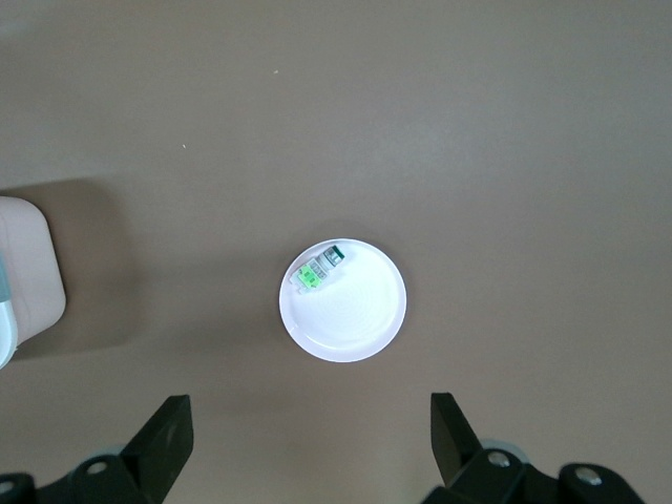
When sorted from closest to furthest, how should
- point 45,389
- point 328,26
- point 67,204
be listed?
point 328,26 → point 67,204 → point 45,389

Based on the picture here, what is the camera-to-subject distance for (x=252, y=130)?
575mm

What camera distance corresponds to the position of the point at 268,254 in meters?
0.60

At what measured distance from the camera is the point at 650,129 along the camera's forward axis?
1.849 feet

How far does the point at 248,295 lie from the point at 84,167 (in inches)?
11.88

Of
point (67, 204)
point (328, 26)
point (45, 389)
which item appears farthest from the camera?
point (45, 389)

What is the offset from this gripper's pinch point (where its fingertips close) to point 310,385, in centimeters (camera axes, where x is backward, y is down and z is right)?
(-46.5, 14.5, -3.3)

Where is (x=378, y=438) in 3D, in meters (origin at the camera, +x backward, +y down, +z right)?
(-0.639, 0.292, 0.063)

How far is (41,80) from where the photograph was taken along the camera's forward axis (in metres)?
0.57

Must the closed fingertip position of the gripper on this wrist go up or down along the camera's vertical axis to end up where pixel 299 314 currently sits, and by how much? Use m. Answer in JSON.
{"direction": "down", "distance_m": 0.031}

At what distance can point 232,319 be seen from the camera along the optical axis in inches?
24.23

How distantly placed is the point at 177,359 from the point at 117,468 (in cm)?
56.8

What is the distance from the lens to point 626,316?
603 mm

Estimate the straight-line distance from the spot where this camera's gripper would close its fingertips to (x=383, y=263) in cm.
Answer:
43.3

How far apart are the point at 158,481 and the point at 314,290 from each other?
0.48 metres

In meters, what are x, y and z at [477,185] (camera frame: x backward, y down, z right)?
(-0.580, -0.098, 0.198)

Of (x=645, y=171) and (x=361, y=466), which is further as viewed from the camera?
(x=361, y=466)

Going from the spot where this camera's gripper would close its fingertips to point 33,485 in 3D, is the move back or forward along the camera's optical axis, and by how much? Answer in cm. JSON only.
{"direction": "back", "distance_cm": 6.1}

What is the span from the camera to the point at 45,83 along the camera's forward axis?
1.872ft

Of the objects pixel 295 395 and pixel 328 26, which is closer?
pixel 328 26

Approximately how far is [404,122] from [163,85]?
344 mm

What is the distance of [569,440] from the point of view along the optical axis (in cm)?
63.3

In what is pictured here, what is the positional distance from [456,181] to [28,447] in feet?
2.60

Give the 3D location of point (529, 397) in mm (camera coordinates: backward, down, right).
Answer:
(-624, 222, 296)

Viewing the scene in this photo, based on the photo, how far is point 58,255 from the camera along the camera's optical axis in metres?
0.61

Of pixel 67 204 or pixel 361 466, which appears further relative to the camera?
pixel 361 466

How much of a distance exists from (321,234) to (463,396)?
332mm
